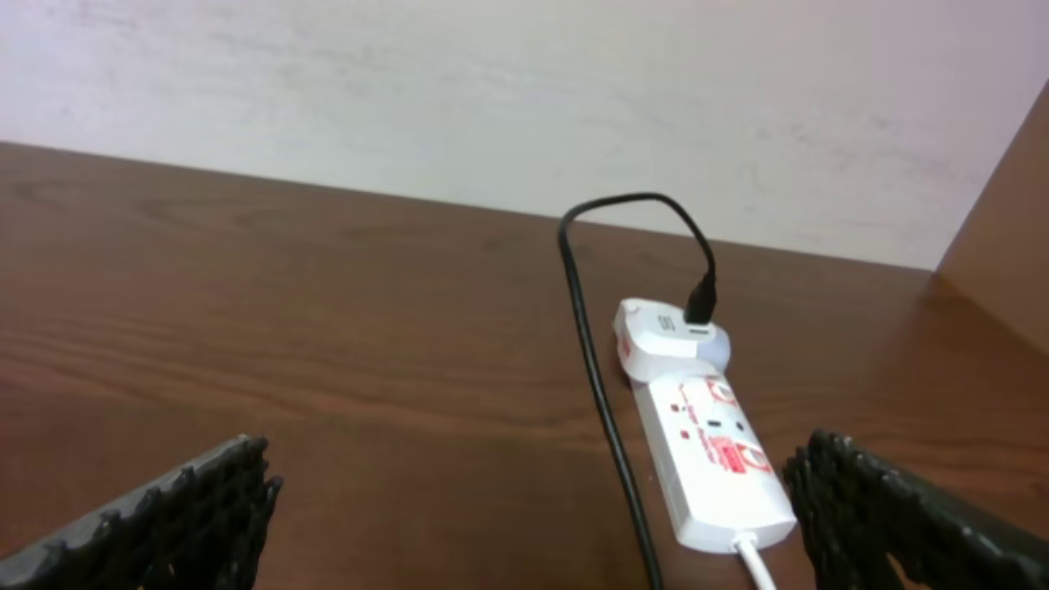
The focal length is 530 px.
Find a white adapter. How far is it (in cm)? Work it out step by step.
Pixel: (664, 346)
Opposite edges: (619, 343), (721, 329)
Apparent size = sqrt((721 - 619)**2 + (343 - 329)**2) = 103 px
Real size ~ 6.8 cm
Depth = focal length * real size / apparent size = 530 * 6.8 / 103 = 35.0 cm
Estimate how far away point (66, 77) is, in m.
0.547
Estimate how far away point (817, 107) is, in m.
0.566
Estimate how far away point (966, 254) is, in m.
0.625
